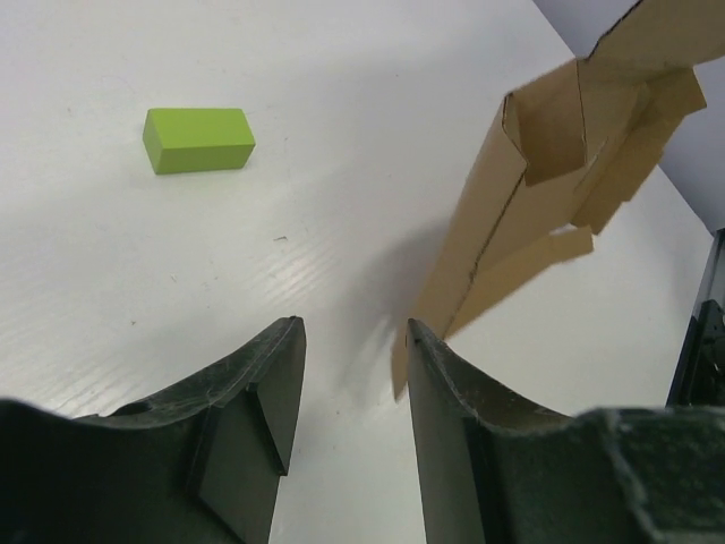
Is the cardboard seen at [574, 141] neither right of the centre nor in the exact middle of the photo? -> no
Starting at the middle of the photo, does the path to the small yellow-green block seen at [185, 138] head towards or away from the left border? -> towards
